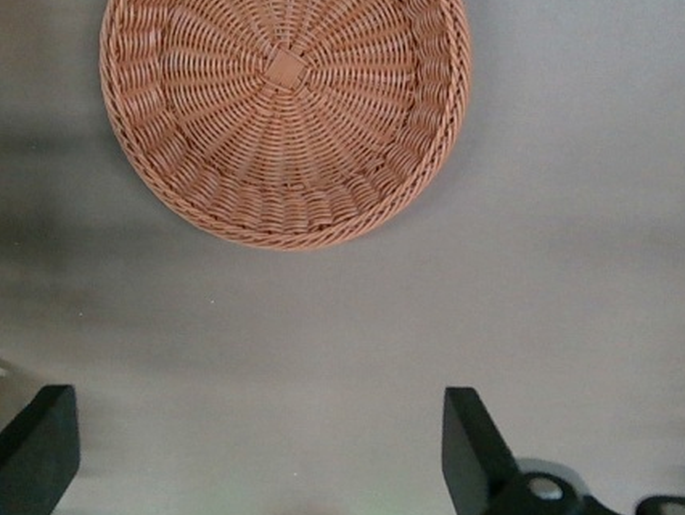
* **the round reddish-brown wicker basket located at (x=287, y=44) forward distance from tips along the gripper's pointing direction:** 38.3 cm
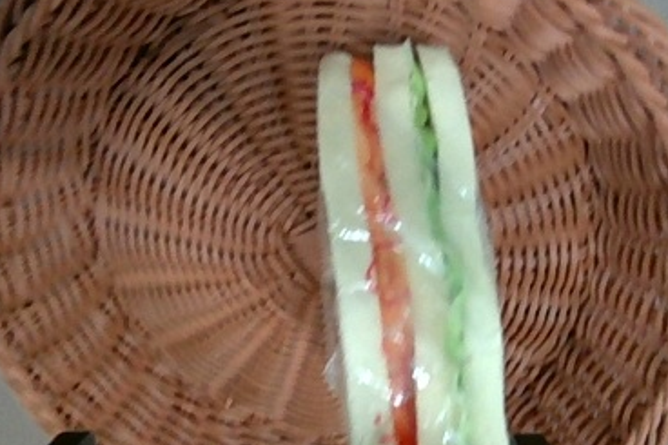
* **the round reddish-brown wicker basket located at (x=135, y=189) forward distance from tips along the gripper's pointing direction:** 14.5 cm
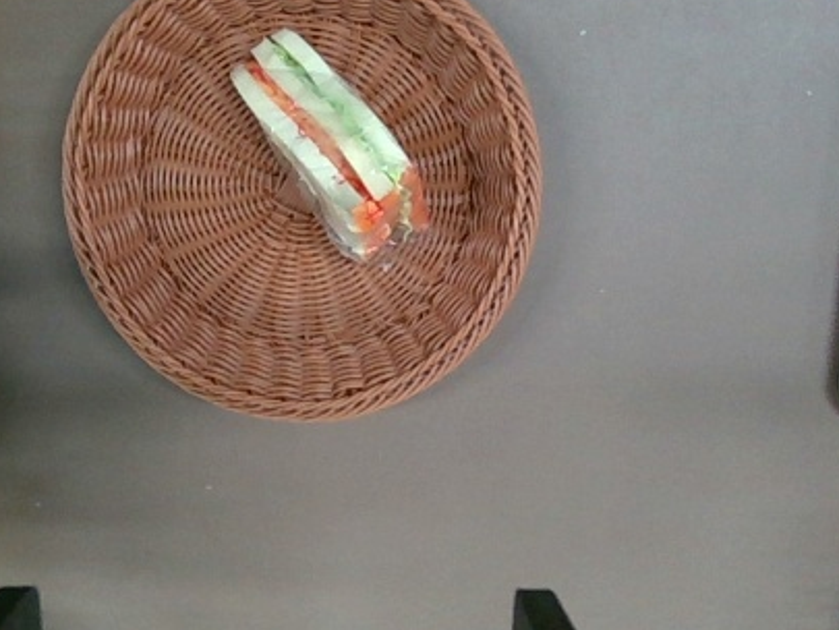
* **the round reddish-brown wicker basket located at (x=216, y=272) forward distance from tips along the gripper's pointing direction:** 39.9 cm
